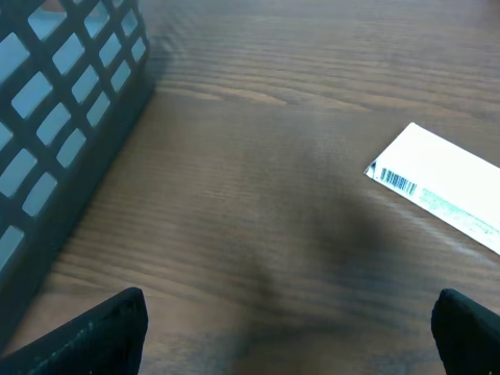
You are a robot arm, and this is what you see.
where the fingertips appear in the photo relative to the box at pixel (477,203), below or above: below
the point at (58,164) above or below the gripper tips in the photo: above
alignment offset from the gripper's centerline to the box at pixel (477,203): right by 12 cm, down by 3 cm
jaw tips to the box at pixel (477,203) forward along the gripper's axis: 12 cm
